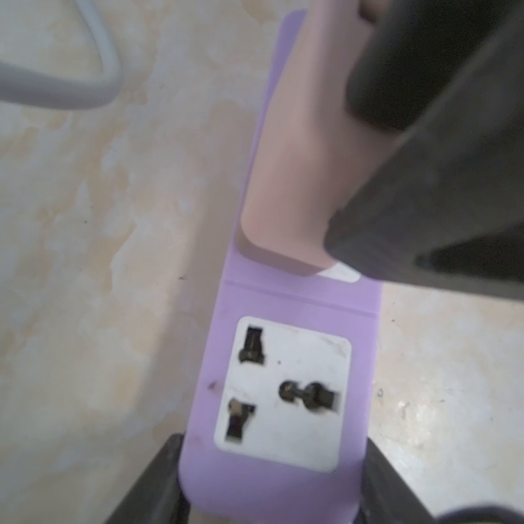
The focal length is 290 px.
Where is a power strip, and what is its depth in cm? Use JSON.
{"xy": [284, 299], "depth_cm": 7.6}
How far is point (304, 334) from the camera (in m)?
0.074
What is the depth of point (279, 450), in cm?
6.8
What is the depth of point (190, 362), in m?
0.102
